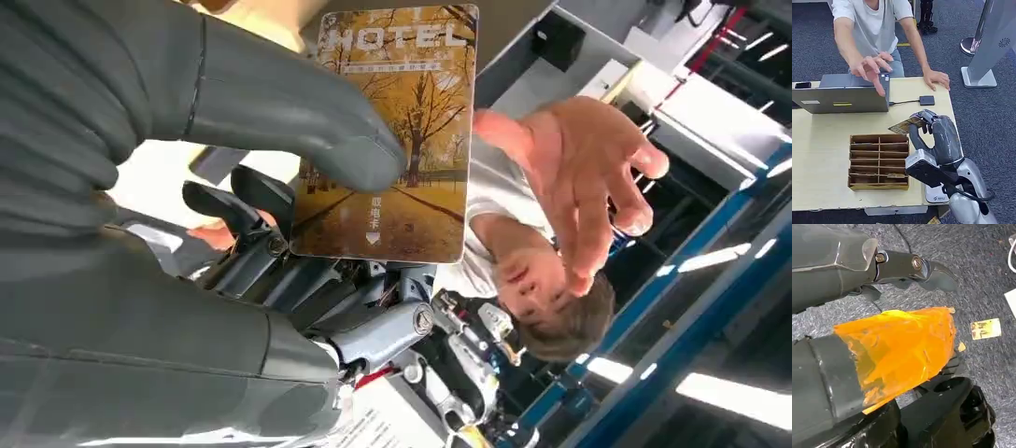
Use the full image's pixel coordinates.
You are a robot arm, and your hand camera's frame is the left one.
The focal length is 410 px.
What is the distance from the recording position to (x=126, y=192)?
1.541 feet

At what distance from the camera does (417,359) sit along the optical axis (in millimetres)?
1890

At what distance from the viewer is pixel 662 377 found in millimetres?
3083

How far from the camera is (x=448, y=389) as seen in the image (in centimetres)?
182.1

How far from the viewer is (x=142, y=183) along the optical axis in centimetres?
47.8

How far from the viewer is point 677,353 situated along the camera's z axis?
10.183 feet

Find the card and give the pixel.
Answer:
[397, 131]
